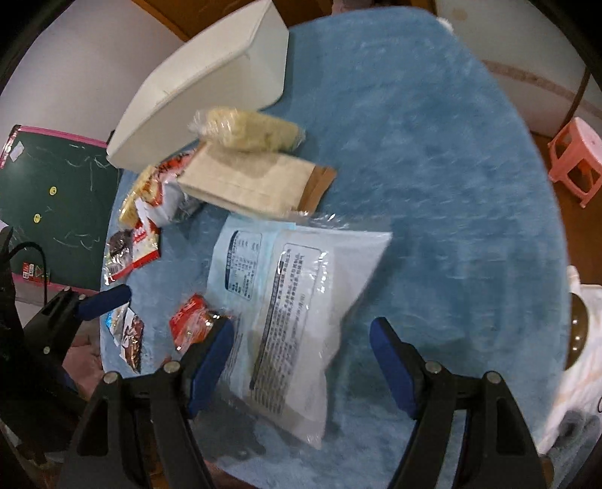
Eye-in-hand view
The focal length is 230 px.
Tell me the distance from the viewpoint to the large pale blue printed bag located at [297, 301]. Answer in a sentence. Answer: The distance from the camera to the large pale blue printed bag located at [297, 301] comes out to 11.9 centimeters.
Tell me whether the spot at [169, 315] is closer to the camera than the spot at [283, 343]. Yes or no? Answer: no
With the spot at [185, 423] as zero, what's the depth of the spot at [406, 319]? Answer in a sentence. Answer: Relative to the spot at [185, 423], the spot at [406, 319] is further back by 7.8 centimeters.
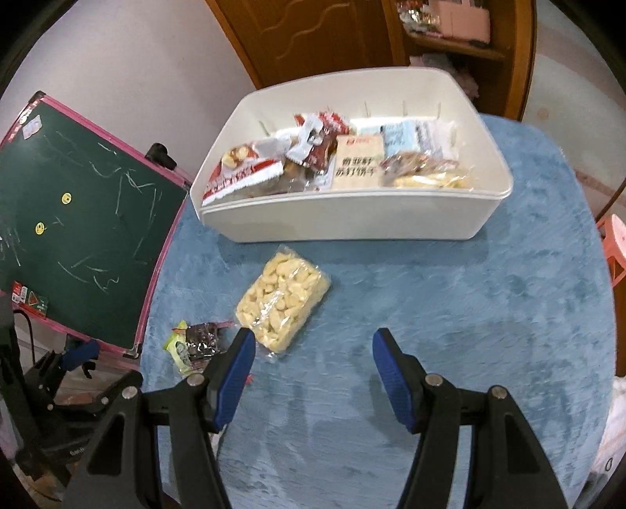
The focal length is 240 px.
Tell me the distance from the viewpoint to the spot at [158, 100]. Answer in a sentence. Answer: The distance from the camera to the spot at [158, 100] comes out to 62.5 centimeters.
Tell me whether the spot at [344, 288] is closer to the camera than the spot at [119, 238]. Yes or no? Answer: yes
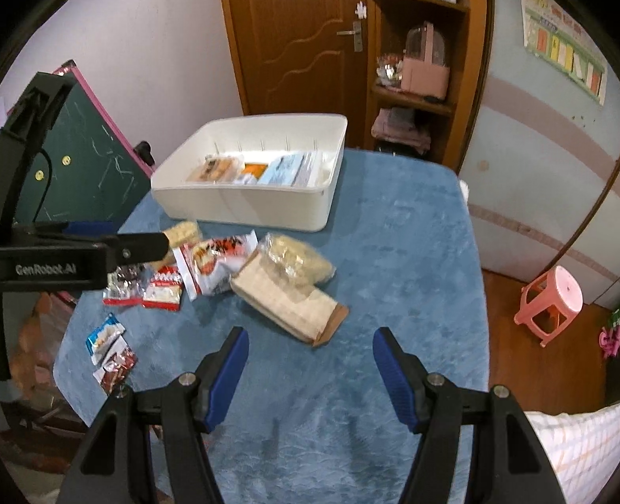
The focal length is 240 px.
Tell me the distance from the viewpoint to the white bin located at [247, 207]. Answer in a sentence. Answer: The distance from the camera to the white bin located at [247, 207] comes out to 32.3 centimeters.
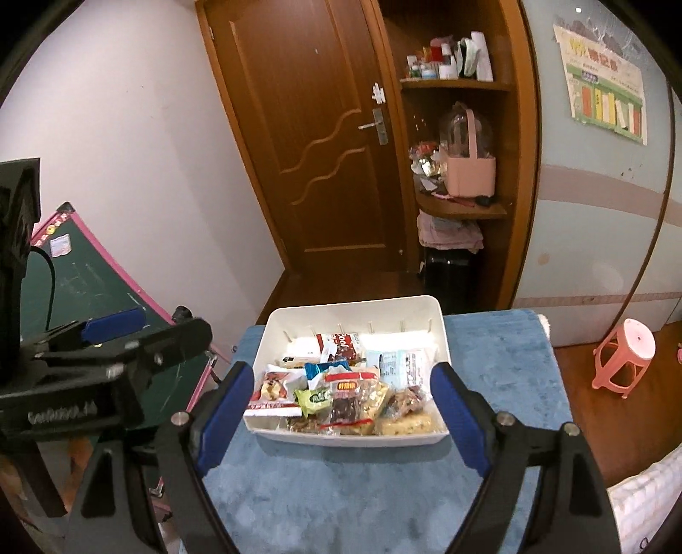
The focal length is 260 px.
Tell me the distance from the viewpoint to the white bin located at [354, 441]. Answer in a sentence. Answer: The distance from the camera to the white bin located at [354, 441] comes out to 30.8 centimeters.
